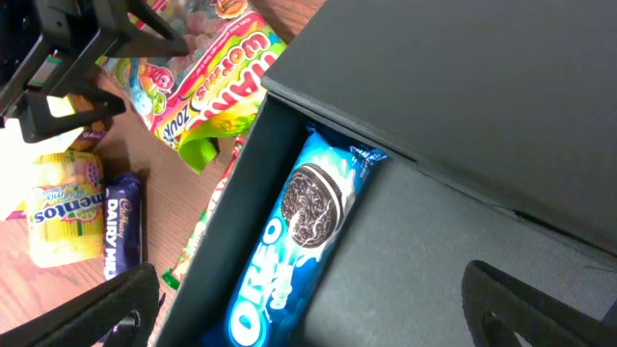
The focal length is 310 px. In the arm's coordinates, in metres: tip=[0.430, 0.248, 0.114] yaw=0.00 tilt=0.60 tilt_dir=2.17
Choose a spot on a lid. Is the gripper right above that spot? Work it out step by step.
Lid: at (472, 82)
Where the gripper would land: (371, 235)
Offset right in the image ≈ 0.054 m
Offset up in the image ≈ 0.077 m
Image right, in the arm's axes = (cos(yaw), sin(yaw)) = (cos(0.00), sin(0.00)) = (1.000, 0.000)
Image up, in the arm's axes = (-sin(yaw), cos(yaw)) = (0.000, 1.000)
Move = offset right * image right + offset up * image up = 0.054 * (1.000, 0.000) + 0.077 * (0.000, 1.000) = (0.054, 0.077) m
Target = tip + move = (0.430, 0.248) + (0.054, 0.077) = (0.484, 0.325) m
Distance to move = sqrt(0.054^2 + 0.077^2) = 0.094 m
Lined up (within 0.02 m)? 0.094 >= 0.02, so no
